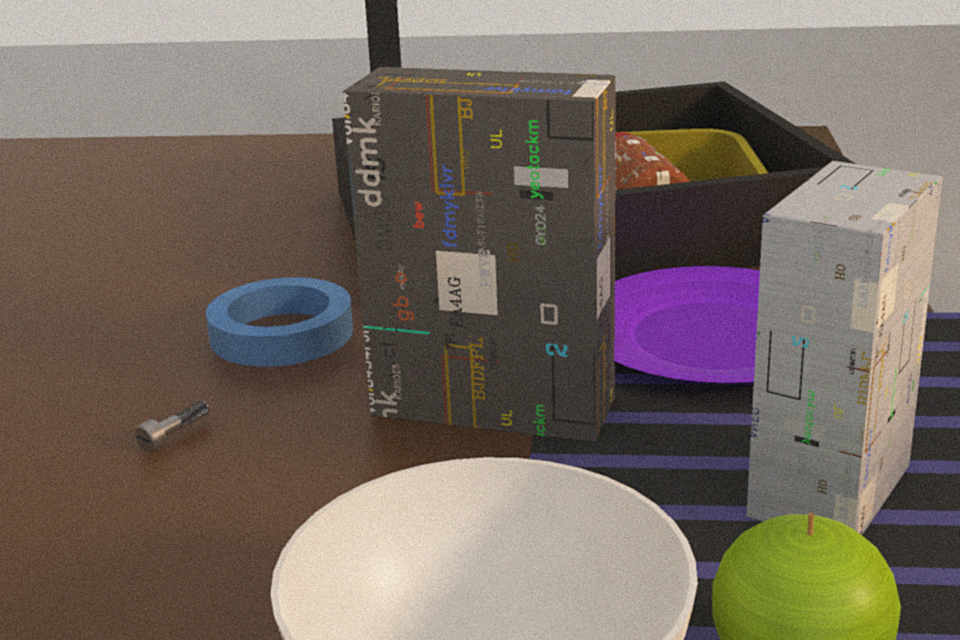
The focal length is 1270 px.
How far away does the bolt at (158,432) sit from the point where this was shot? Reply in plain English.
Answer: The bolt at (158,432) sits 80.2 centimetres from the camera.
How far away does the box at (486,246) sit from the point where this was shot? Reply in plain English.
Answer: The box at (486,246) sits 76.2 centimetres from the camera.
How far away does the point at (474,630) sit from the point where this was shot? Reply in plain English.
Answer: The point at (474,630) sits 62.4 centimetres from the camera.
